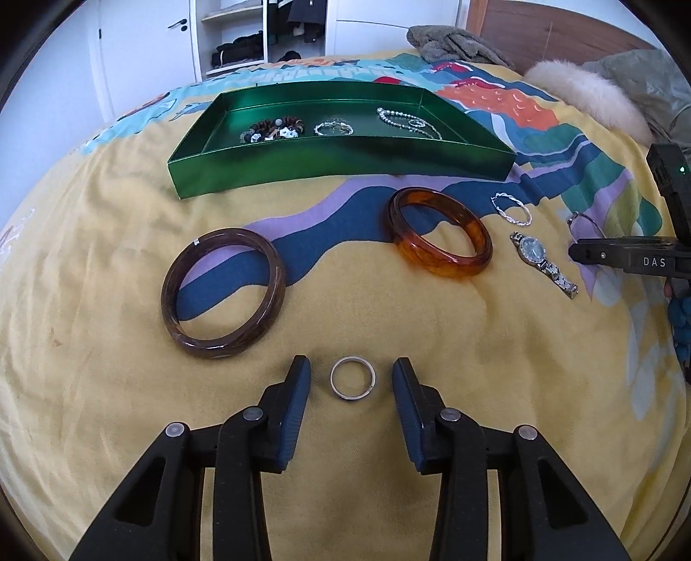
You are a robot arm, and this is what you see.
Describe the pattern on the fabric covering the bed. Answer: Colorful wavy shapes on yellow
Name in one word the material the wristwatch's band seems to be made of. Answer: Metal
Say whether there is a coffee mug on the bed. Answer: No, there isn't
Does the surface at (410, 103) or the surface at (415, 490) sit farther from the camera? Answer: surface at (410, 103)
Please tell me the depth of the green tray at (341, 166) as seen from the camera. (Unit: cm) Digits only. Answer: 18
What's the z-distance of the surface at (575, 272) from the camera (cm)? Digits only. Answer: 15
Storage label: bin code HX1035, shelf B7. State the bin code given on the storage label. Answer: HX1035
